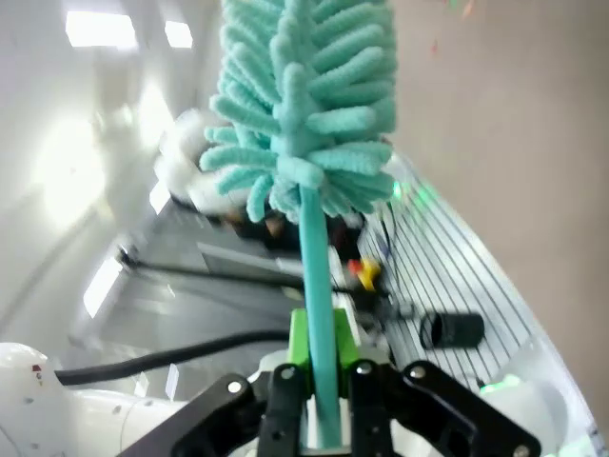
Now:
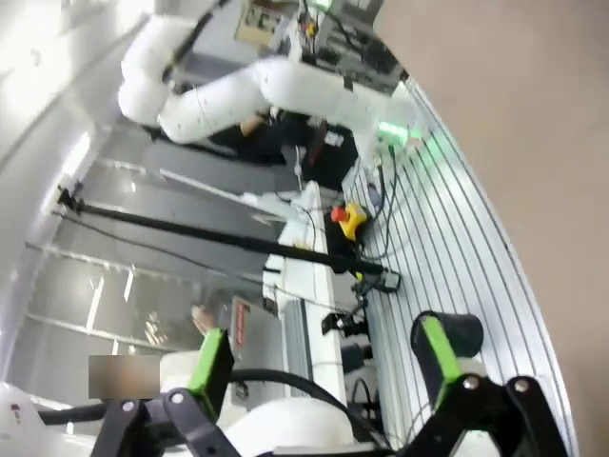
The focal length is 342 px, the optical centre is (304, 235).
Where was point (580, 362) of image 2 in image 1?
[530, 284]
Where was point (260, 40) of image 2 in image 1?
hidden
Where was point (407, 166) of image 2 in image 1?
[406, 215]
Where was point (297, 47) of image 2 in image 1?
hidden
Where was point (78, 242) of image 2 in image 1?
[123, 340]
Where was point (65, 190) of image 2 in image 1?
[124, 251]
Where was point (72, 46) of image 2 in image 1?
[103, 157]
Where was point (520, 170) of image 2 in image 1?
[460, 171]
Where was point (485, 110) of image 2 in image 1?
[434, 140]
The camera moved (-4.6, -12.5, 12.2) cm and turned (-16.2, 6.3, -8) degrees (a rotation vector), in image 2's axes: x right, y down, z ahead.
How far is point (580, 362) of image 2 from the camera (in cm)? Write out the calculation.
In image 1: (530, 284)
Lens distortion: too large to triangulate
Depth ~ 22.4 cm
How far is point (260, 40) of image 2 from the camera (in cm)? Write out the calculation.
In image 1: hidden, so can't triangulate
Depth ~ 269.4 cm
